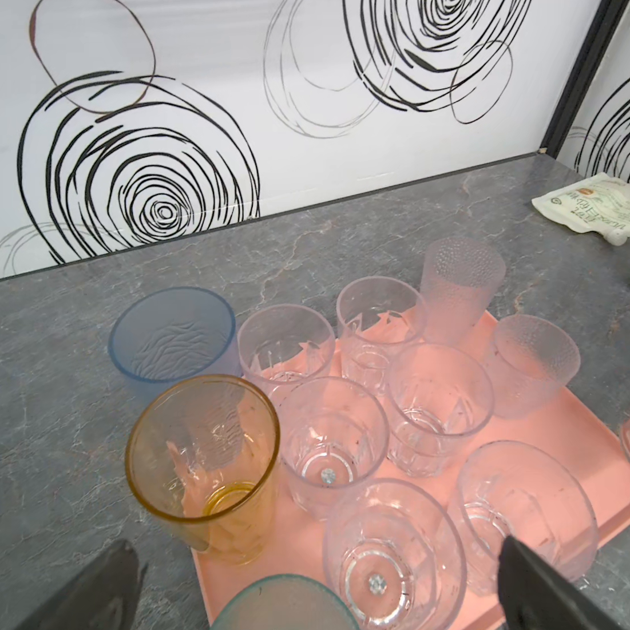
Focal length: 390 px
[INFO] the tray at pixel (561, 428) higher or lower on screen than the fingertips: higher
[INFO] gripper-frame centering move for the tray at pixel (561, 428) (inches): right: 9.6 and down: 6.2
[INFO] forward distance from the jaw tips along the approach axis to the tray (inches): 9.4
